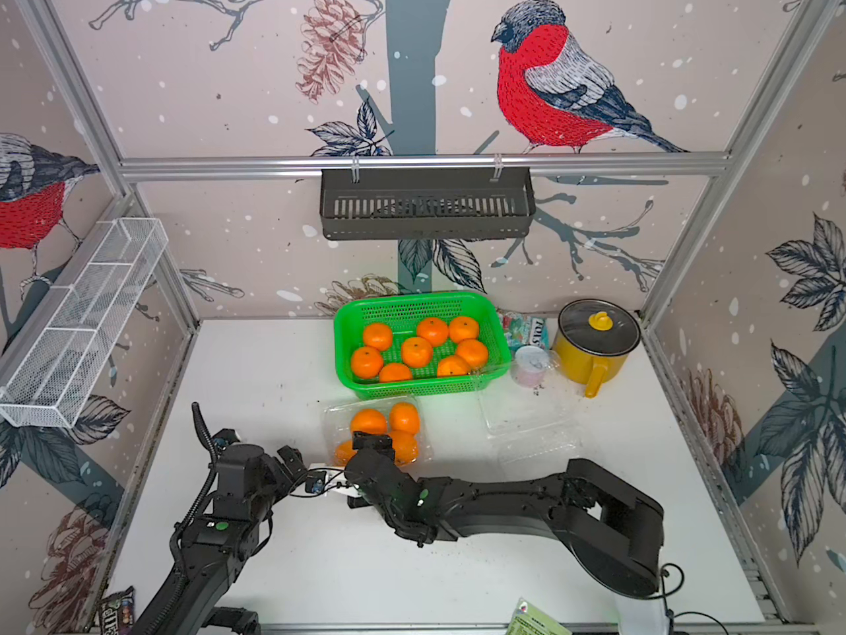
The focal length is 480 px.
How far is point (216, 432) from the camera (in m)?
0.78
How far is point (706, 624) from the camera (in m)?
0.69
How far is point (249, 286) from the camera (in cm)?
120.7
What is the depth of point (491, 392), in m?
1.08
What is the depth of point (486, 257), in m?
1.15
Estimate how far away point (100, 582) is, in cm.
87.7
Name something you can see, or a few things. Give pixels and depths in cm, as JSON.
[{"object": "yellow pot with lid", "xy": [594, 337], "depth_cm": 102.4}, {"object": "green snack packet", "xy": [524, 329], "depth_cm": 116.0}, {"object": "black wire shelf basket", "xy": [361, 204], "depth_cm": 107.8}]
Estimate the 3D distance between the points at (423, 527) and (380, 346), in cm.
53.5
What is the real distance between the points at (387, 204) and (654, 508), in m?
0.81
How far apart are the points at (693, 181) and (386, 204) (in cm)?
64.0
